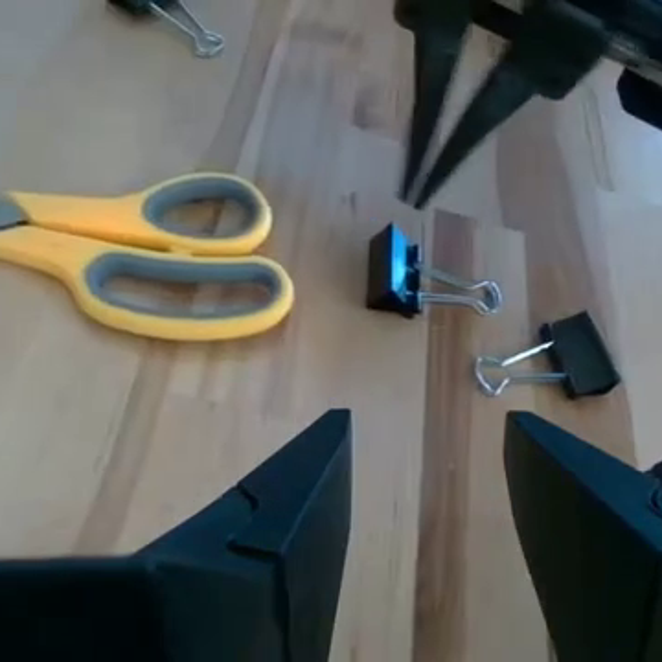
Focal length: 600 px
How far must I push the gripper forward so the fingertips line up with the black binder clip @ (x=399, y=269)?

The black binder clip @ (x=399, y=269): 128 mm.

